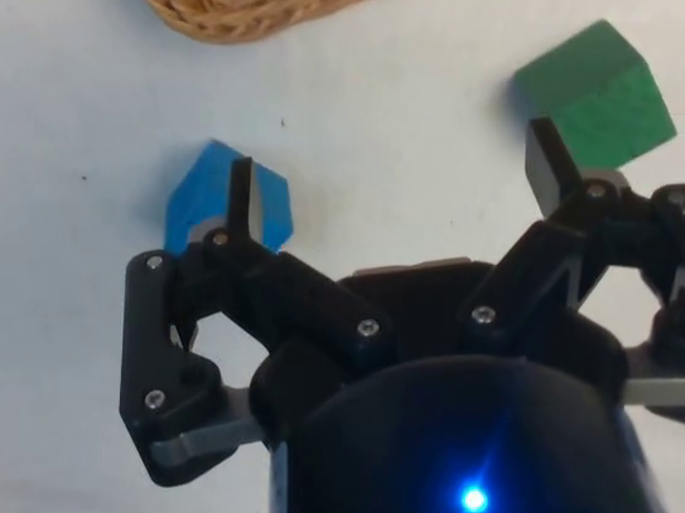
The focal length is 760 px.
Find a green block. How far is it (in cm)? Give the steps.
Pixel: (597, 92)
Opposite edges: (555, 46), (626, 162)
Size in pixels = √((626 − 555)² + (162 − 46)²) = 136 px
Actual size ≈ 6.8 cm
Depth = focal length × actual size ÷ size in pixels = 760 × 6.8 ÷ 136 = 38.0 cm
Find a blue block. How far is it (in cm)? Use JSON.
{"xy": [208, 184], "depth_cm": 38.2}
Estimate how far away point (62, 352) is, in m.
0.509
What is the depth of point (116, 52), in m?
0.378
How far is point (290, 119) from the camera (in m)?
0.406
